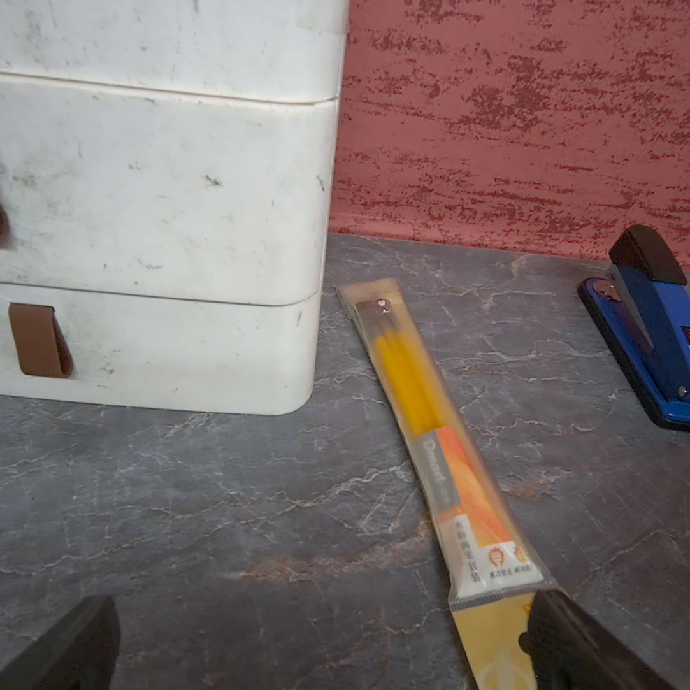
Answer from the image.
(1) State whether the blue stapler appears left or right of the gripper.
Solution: right
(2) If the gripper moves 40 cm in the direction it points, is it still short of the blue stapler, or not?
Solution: no
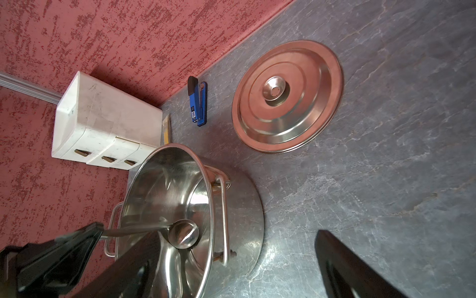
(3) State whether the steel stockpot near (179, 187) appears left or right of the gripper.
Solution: left
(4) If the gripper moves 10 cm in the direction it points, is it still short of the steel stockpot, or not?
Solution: yes
